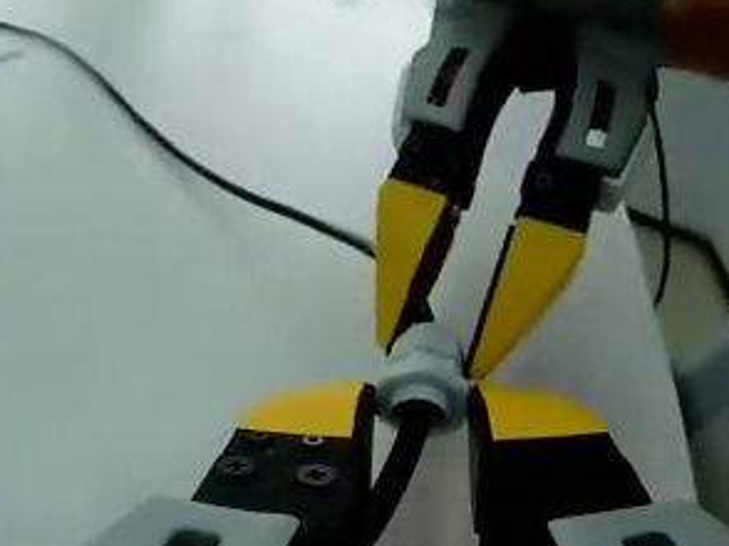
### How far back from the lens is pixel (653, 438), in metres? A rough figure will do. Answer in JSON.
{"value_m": 0.24}

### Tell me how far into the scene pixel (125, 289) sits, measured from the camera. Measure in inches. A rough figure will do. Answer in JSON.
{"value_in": 9}

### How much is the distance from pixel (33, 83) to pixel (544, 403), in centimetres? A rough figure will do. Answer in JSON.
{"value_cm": 43}

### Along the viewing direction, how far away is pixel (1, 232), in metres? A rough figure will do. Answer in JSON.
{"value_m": 0.23}

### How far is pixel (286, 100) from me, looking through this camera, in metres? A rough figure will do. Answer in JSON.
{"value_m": 0.46}

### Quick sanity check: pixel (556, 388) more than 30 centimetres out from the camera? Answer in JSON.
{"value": false}

